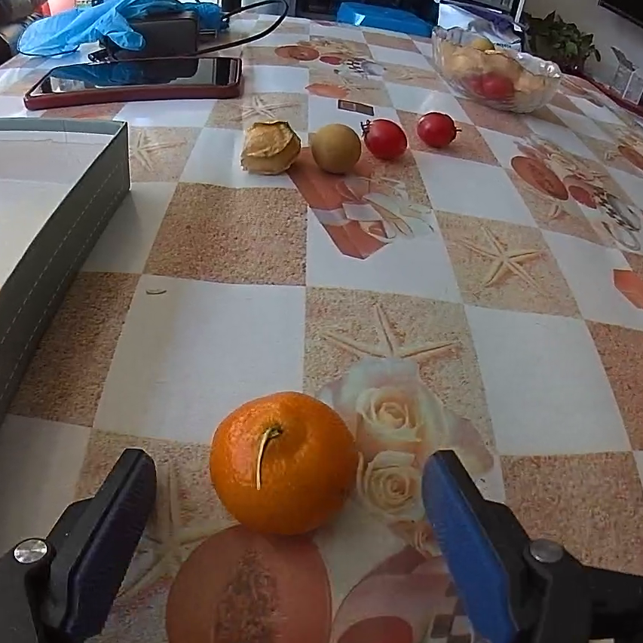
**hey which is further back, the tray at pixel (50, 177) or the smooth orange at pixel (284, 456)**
the tray

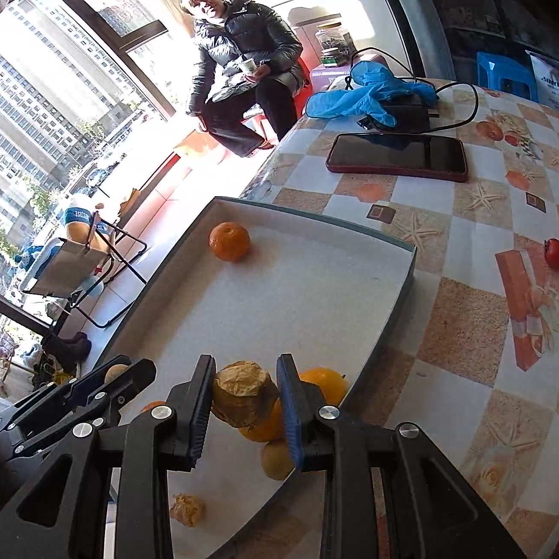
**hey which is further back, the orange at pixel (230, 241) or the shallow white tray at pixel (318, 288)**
the orange

